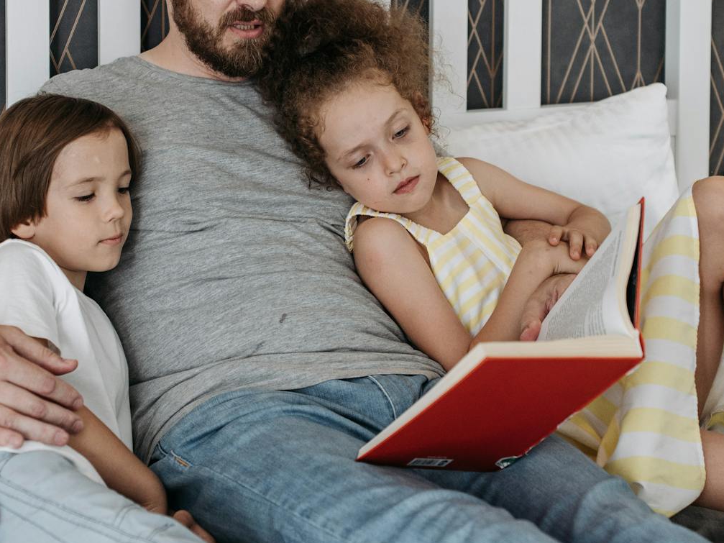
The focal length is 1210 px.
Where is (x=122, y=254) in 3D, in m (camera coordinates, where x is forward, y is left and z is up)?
(1.50, 0.30, 0.02)

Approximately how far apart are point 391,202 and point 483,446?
1.30 ft

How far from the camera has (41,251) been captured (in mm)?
1298

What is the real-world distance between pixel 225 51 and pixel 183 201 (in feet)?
0.73

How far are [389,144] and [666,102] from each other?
780mm

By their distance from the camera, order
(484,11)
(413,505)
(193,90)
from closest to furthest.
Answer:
(413,505) < (193,90) < (484,11)

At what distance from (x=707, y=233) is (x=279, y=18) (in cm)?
62

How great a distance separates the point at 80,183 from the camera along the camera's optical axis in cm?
135

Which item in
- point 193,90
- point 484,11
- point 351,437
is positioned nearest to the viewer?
point 351,437

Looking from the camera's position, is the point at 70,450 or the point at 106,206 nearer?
the point at 70,450

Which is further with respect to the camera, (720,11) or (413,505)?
(720,11)

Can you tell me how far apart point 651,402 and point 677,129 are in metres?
0.97

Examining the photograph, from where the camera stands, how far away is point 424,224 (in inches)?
60.0

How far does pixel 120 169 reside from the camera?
54.9 inches

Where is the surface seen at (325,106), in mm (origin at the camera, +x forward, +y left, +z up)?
(1479, 45, 202)

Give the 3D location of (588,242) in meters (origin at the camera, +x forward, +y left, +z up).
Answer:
(1.49, -0.28, 0.04)

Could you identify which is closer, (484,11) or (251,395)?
(251,395)

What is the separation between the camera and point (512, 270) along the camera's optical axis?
146cm

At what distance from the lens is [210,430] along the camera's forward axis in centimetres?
129

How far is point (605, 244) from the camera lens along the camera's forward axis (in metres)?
1.23

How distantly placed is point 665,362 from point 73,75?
856mm

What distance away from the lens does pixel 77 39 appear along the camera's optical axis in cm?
184

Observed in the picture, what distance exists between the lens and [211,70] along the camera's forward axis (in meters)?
1.61
